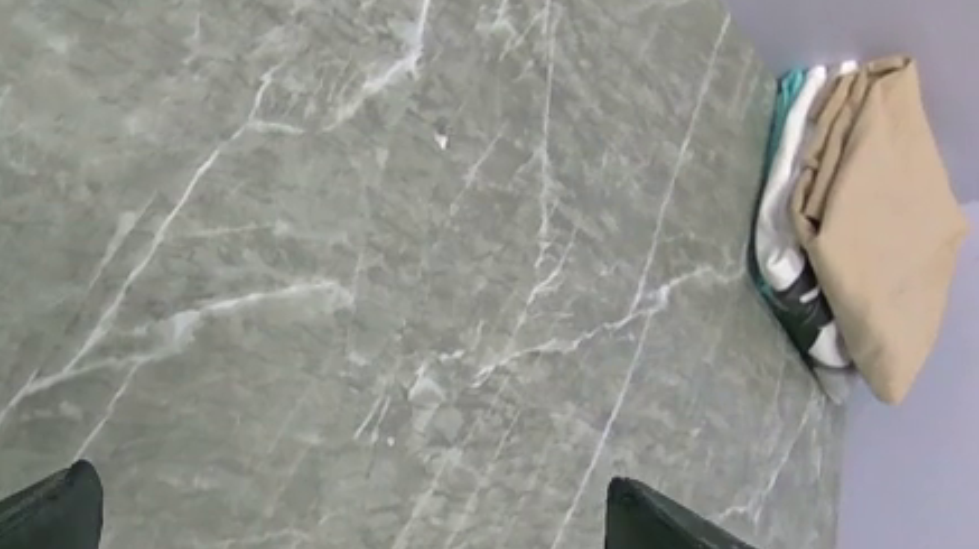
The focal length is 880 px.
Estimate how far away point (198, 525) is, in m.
0.34
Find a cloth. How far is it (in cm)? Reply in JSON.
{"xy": [877, 216], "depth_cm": 69.9}
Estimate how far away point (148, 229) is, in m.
0.33
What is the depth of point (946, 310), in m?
0.85
